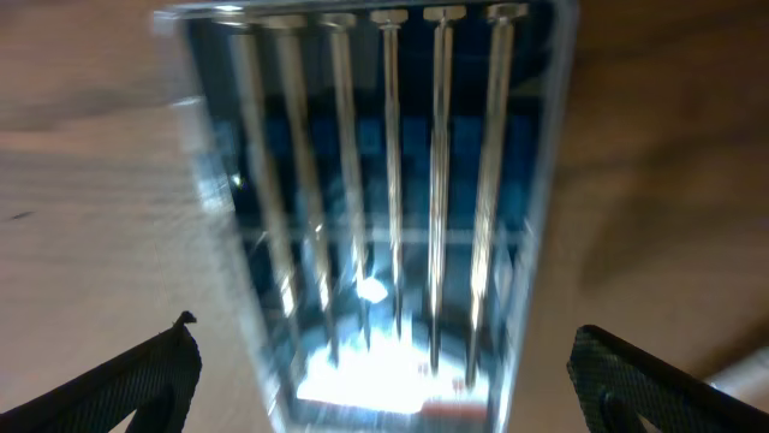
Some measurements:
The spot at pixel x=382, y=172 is 0 millimeters above the table.
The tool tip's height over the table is 18 millimeters.
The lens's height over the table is 82 millimeters.
